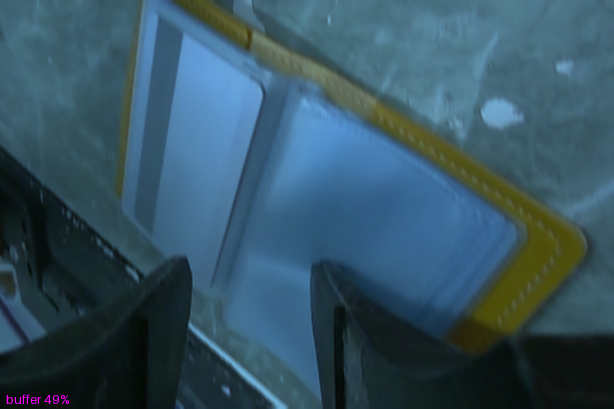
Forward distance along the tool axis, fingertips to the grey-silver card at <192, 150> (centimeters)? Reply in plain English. 3.9 cm along the approach axis.
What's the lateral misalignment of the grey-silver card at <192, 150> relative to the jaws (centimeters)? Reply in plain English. My estimate is 2.3 cm left.
